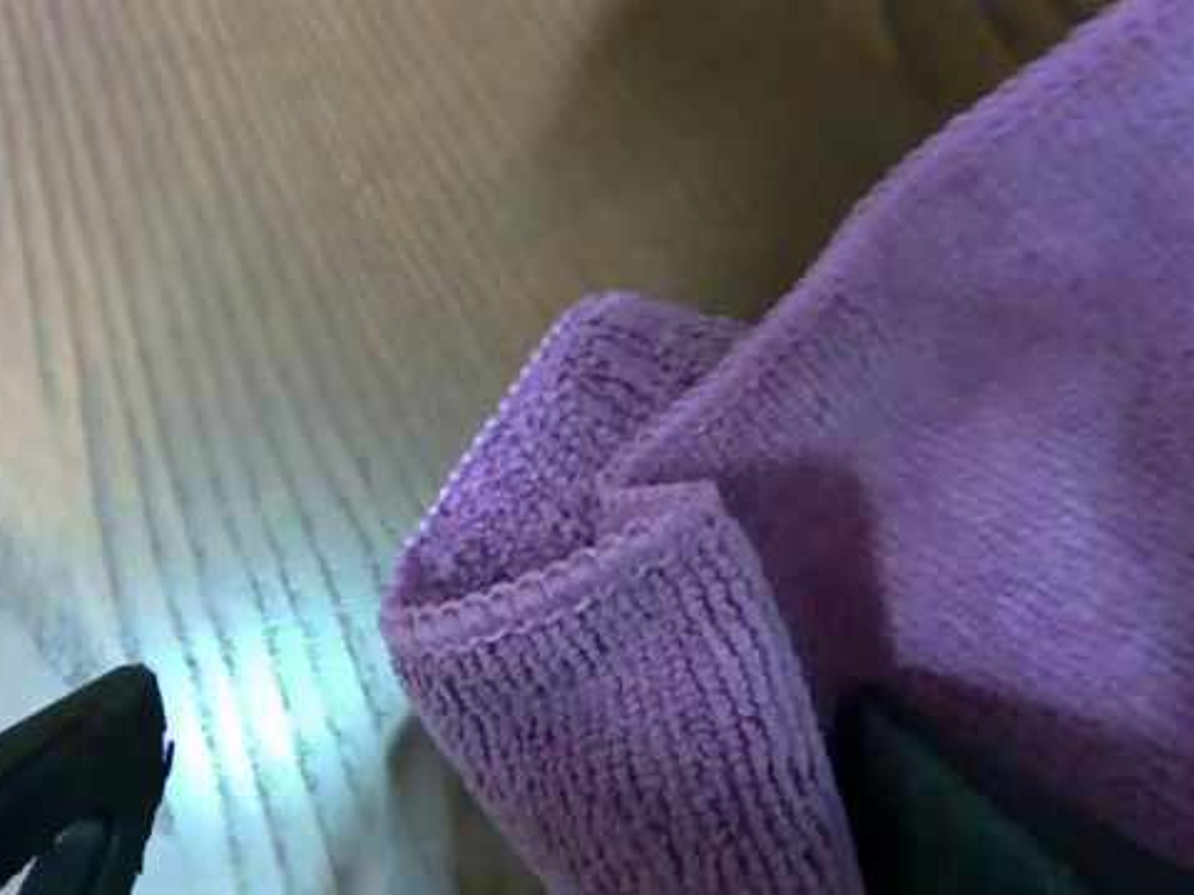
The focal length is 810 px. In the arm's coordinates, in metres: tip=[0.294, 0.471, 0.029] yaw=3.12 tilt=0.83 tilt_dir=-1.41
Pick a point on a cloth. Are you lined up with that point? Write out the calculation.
Cloth: pixel (934, 488)
Going straight down, the gripper lands at: (491, 740)
Offset right in the picture ≈ 0.052 m
Offset up in the picture ≈ 0.027 m
Picture right, in the arm's axes = (cos(yaw), sin(yaw)) = (cos(3.12), sin(3.12)) = (-1.000, 0.022)
Picture up, in the arm's axes = (-sin(yaw), cos(yaw)) = (-0.022, -1.000)
Move = offset right · picture right + offset up · picture up = 0.052 · (-1.000, 0.022) + 0.027 · (-0.022, -1.000) = (-0.053, -0.026) m
Target = tip + move = (0.294, 0.471) + (-0.053, -0.026) = (0.241, 0.445) m
Length of the move = √((-0.053)² + (-0.026)²) = 0.059 m
Lined up (within 0.02 m)? 0.059 ≥ 0.02, so no
